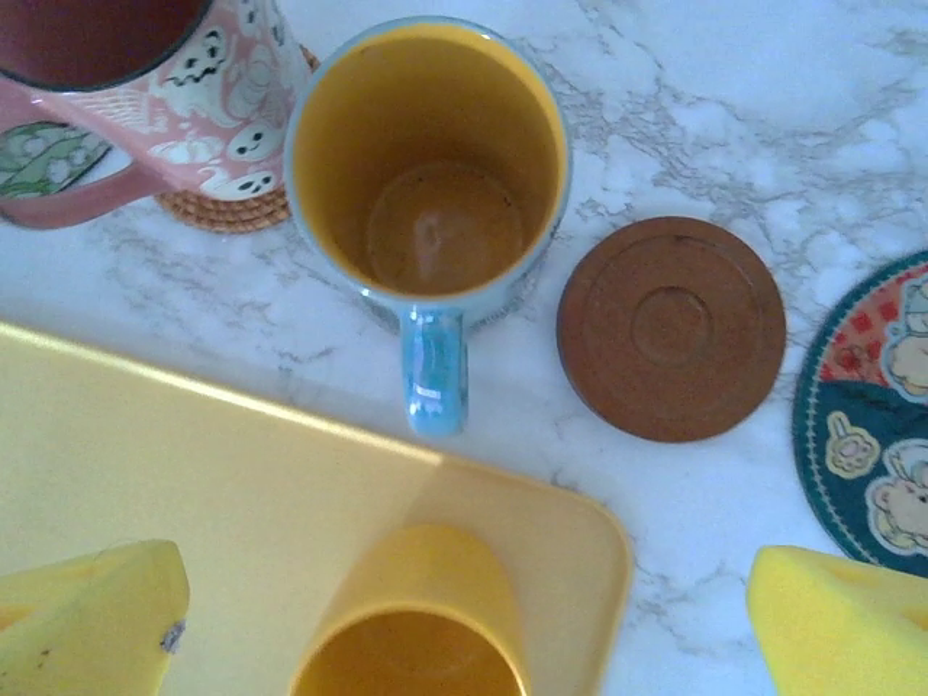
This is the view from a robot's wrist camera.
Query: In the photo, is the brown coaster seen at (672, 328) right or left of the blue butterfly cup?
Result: right
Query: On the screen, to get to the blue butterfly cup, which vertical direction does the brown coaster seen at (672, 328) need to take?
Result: up
